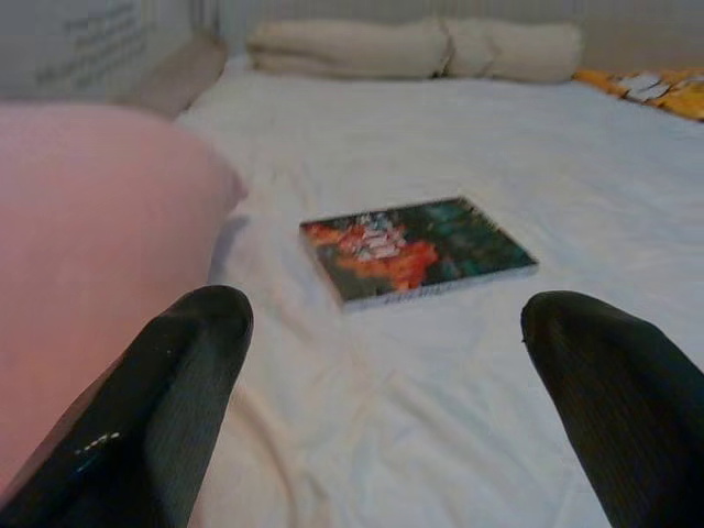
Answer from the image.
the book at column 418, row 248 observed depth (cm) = 45
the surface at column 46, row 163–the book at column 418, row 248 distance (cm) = 31
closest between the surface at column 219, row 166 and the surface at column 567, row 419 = surface at column 567, row 419
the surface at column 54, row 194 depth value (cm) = 24
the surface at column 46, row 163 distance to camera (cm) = 26
